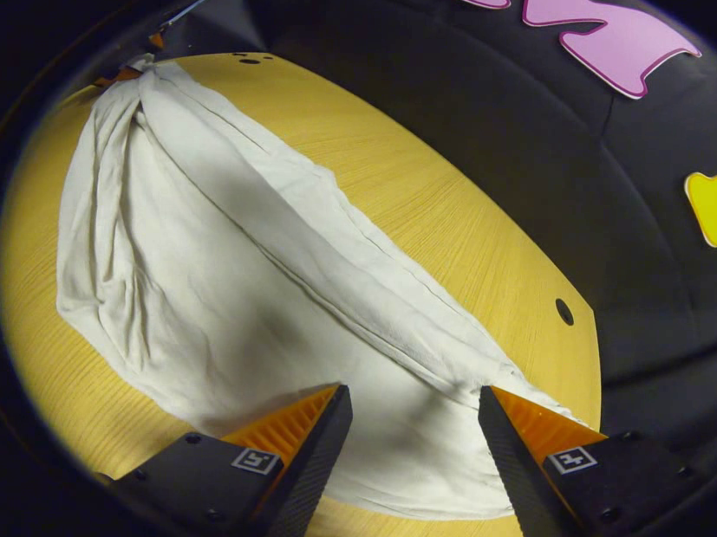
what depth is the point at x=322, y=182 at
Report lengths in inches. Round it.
10 inches.
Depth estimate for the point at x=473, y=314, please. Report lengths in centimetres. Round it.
26 centimetres.
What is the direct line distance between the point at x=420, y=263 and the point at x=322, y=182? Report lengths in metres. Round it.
0.13 metres.
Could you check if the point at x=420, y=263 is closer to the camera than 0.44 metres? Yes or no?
Yes.
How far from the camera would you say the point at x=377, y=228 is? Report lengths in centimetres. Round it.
26 centimetres.
